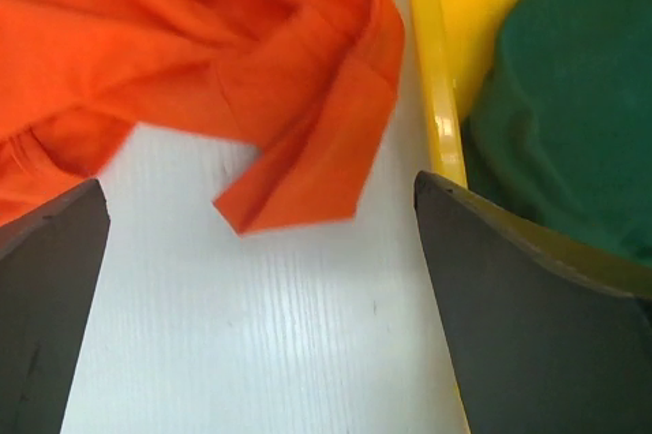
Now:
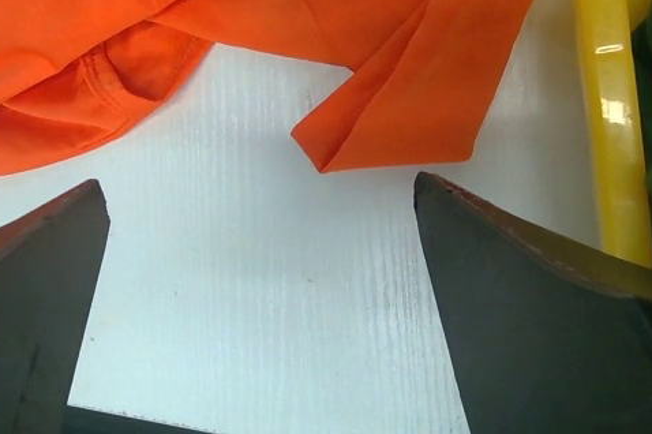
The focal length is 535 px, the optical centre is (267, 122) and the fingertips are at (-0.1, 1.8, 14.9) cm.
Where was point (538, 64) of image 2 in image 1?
[391, 150]
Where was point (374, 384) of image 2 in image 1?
[286, 402]
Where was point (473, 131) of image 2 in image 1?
[356, 198]
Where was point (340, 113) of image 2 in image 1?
[256, 185]
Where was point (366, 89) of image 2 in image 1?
[277, 166]
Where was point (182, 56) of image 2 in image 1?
[107, 135]
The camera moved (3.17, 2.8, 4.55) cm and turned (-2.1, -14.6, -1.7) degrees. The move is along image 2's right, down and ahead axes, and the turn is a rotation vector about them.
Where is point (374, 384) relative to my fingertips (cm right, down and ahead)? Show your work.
Same point in image 1: (286, 402)
Lens distortion: small
With the camera's turn undone = (286, 402) rotated by (2.1, 14.6, 1.7) degrees = (417, 391)
Disparity in x = 417 − 374 = 43 px
Pixels from centre = 417 − 267 = 150 px
Depth = (focal length × move right − pixels from centre × move ahead) ÷ disparity = (535 × 3.17 − 150 × 4.55) ÷ 43 = (1695.95 − 682.5) ÷ 43 = 1013.45 ÷ 43 = 23.6 cm
Right of the camera = (x − centre x) × depth ÷ focal length = (374 − 267) × 23.6 ÷ 535 = 4.7 cm
Down from the camera = (y − centre y) × depth ÷ focal length = (384 − 122) × 23.6 ÷ 535 = 11.6 cm
From the fingertips = (right, down, depth) − fingertips = (4.7, 11.6, 23.6) − (-0.1, 1.8, 14.9) = (4.8, 9.8, 8.7) cm
Between the fingers? no
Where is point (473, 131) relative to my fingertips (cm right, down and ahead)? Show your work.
Same point in image 1: (356, 198)
Lens distortion: small
With the camera's turn undone = (356, 198) rotated by (2.1, 14.6, 1.7) degrees = (503, 188)
Disparity in y = 188 − 131 = 57 px
Pixels from centre = 188 − 122 = 66 px
Depth = (focal length × move down − pixels from centre × move ahead) ÷ disparity = (535 × 2.8 − 66 × 4.55) ÷ 57 = (1498 − 300.3) ÷ 57 = 1197.7 ÷ 57 = 21.0 cm
Right of the camera = (x − centre x) × depth ÷ focal length = (473 − 267) × 21.0 ÷ 535 = 8.1 cm
Down from the camera = (y − centre y) × depth ÷ focal length = (131 − 122) × 21.0 ÷ 535 = 0.4 cm
From the fingertips = (right, down, depth) − fingertips = (8.1, 0.4, 21.0) − (-0.1, 1.8, 14.9) = (8.2, -1.4, 6.1) cm
Between the fingers? no
